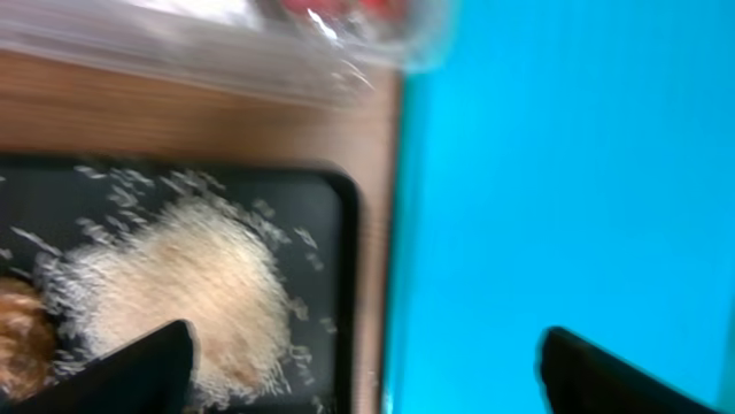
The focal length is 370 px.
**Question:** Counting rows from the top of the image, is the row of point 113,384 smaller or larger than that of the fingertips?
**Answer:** Larger.

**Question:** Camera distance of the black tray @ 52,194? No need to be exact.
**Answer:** 21 cm.

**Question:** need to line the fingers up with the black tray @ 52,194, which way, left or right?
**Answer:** Left.

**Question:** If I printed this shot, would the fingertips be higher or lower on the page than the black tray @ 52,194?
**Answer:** Lower.

